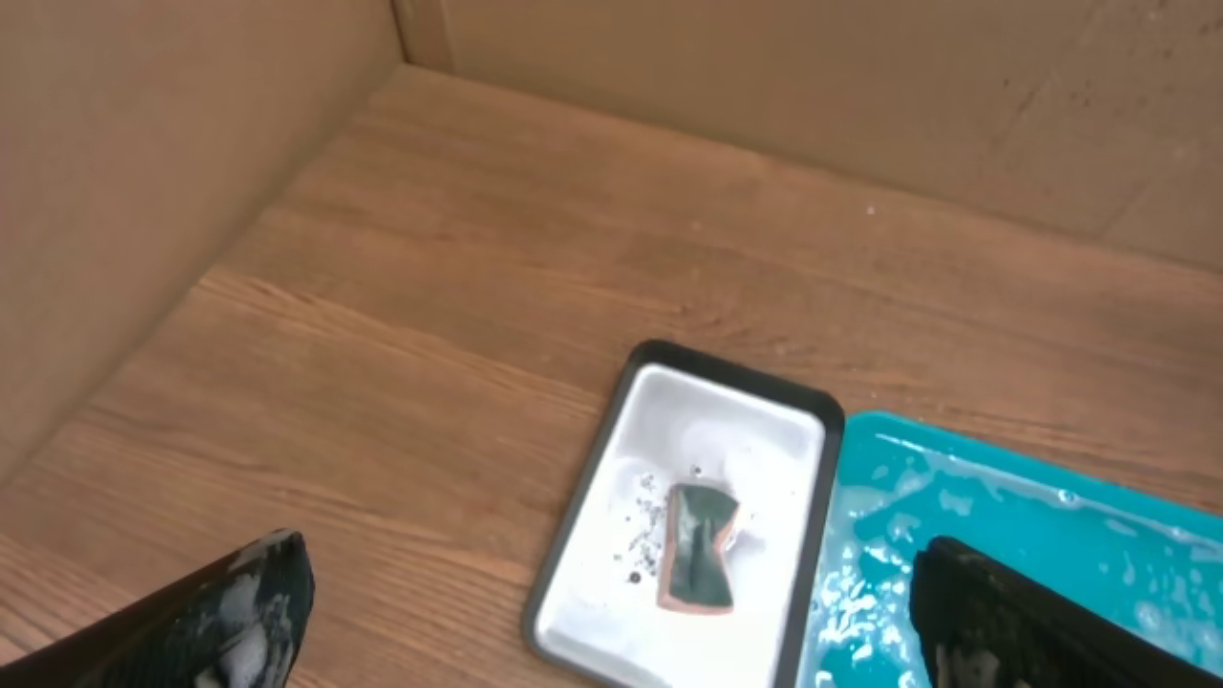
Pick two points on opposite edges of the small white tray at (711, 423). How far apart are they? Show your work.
Physical span ≈ 19.1 cm
Edge pixels: (576, 492), (813, 569)
Apparent span = √((813 - 576)² + (569 - 492)²) = 249 px
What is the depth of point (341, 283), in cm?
62.2
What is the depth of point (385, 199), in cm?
68.4
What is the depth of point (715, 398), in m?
0.550
